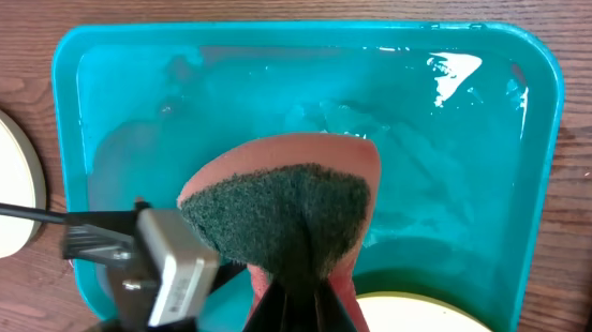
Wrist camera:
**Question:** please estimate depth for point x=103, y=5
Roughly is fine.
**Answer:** Its depth is about 12 inches.

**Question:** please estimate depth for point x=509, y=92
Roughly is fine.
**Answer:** Its depth is about 9 inches.

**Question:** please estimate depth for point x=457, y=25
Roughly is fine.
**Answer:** Its depth is about 8 inches.

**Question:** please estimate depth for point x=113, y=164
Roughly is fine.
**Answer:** Its depth is about 14 inches.

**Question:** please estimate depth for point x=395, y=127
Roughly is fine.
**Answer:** Its depth is about 10 inches.

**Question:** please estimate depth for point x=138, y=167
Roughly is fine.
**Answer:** Its depth is about 13 inches.

